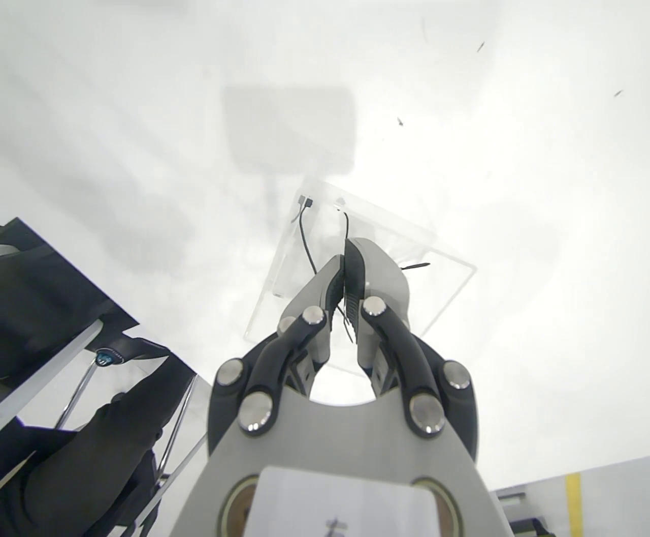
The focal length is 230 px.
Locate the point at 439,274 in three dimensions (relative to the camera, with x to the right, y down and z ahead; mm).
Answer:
(67, 17, 160)

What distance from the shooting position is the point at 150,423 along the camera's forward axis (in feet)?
2.010

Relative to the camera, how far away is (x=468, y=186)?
0.443 ft

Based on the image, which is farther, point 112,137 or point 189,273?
point 189,273

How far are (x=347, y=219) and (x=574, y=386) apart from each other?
0.262 meters

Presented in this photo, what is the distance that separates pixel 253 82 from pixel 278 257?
0.322ft

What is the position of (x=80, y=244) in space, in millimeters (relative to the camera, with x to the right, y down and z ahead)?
(-175, -4, 150)

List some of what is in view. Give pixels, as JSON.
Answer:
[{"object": "clear acrylic tray", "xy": [436, 285]}, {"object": "thin black zip tie", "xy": [310, 257]}]

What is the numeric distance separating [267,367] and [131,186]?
0.473ft

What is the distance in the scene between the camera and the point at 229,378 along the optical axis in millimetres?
66

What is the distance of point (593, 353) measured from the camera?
0.628ft

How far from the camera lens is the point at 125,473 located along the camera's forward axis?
538 millimetres

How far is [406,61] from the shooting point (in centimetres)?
11.1

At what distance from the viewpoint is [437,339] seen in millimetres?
185

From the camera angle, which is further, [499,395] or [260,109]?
[499,395]

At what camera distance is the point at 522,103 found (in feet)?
0.386

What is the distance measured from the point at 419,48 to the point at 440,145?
0.148 feet

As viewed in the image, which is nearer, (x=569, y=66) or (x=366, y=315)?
(x=366, y=315)
